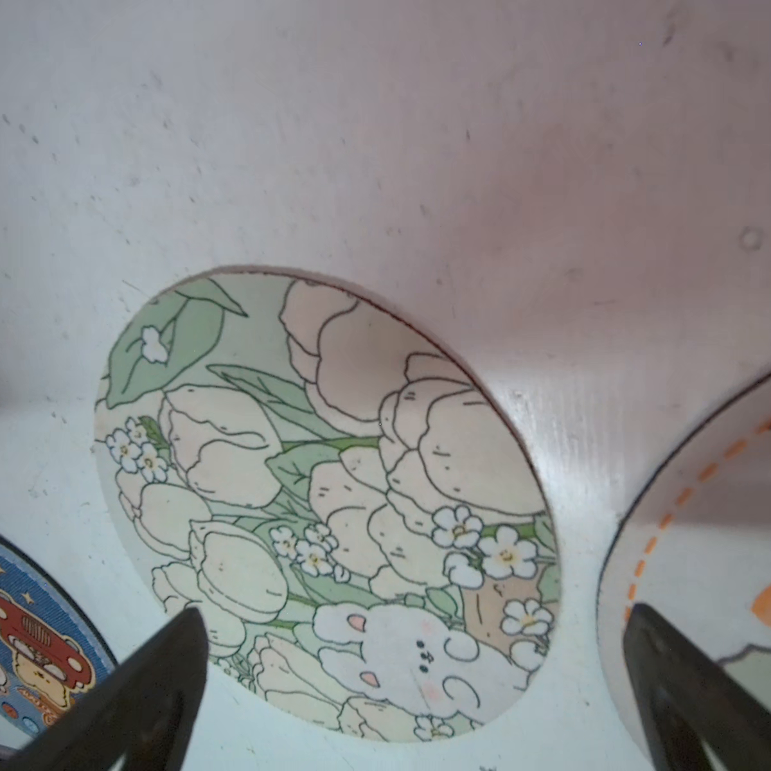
Checking alignment with the floral coaster at (x=323, y=500): does the arm go left or right?
=> Left.
If the gripper moves 0.95 inches in the direction it points, is it still short of the floral coaster at (x=323, y=500), or not?
=> Yes.
